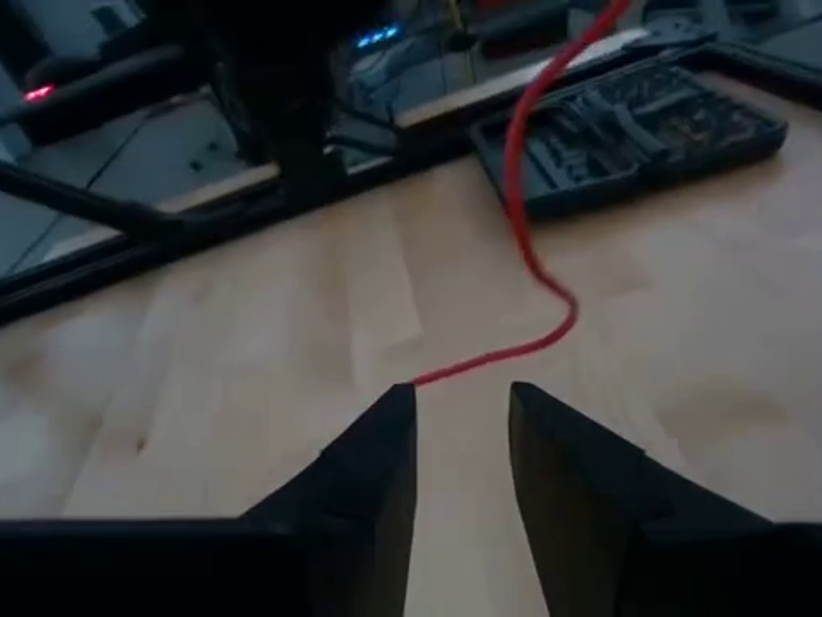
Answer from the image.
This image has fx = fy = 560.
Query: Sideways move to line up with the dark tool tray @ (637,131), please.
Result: Something like 14.7 cm right.
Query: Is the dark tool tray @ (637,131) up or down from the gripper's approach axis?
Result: Shift up.
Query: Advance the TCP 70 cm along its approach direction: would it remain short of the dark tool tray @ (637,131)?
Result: no
